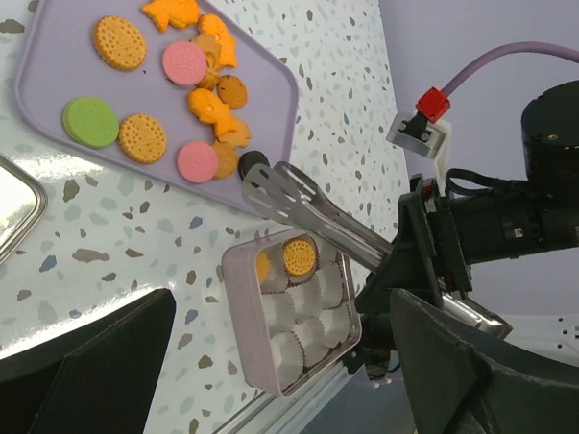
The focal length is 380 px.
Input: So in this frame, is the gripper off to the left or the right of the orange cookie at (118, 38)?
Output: Right
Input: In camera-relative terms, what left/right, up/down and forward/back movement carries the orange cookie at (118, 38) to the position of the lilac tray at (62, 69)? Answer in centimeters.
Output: 3.5 cm to the left, 4.1 cm down and 2.7 cm back
